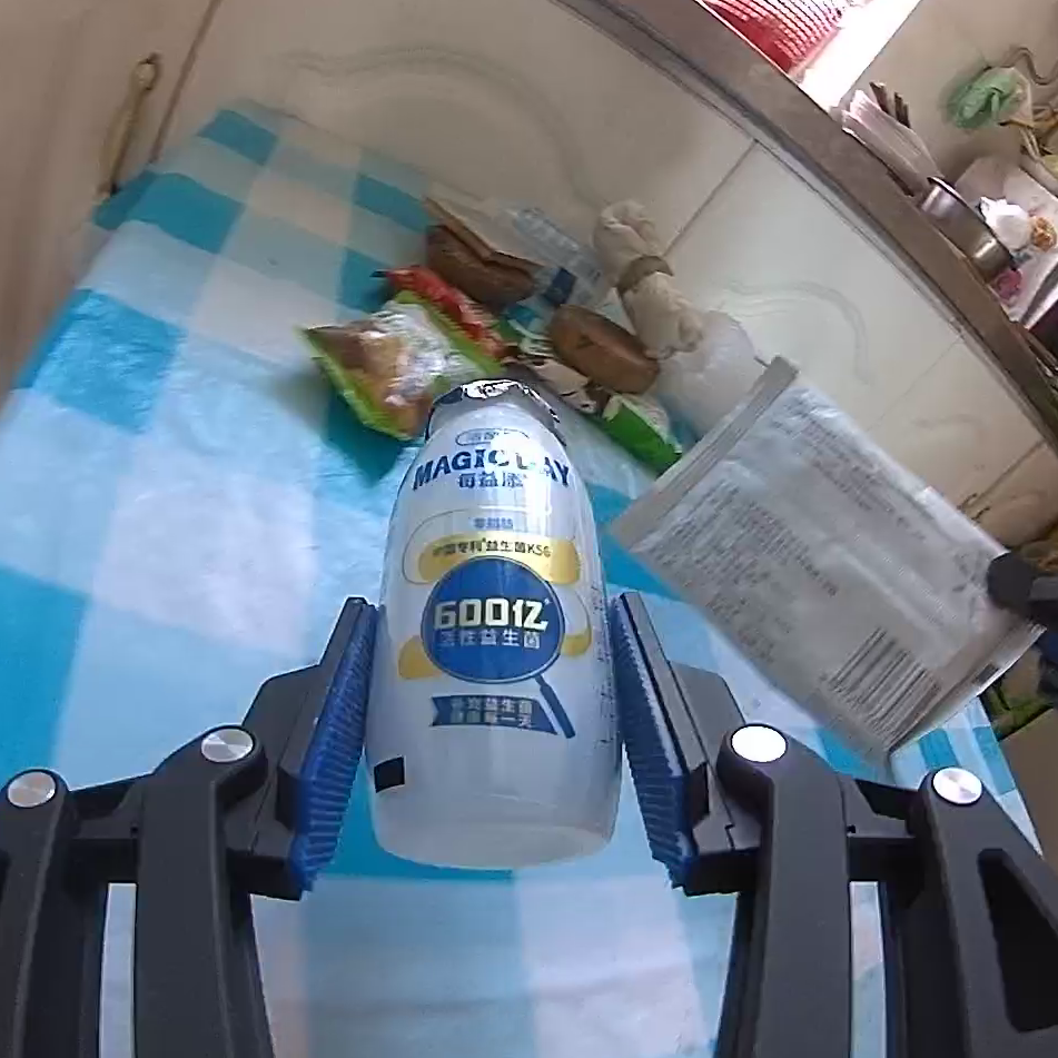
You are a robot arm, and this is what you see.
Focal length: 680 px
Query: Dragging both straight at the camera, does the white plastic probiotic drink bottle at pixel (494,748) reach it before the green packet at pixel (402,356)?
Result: Yes
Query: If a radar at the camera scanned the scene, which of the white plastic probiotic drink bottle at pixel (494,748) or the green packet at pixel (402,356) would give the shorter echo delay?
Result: The white plastic probiotic drink bottle
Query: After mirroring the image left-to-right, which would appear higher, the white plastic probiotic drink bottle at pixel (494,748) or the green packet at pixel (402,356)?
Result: The green packet
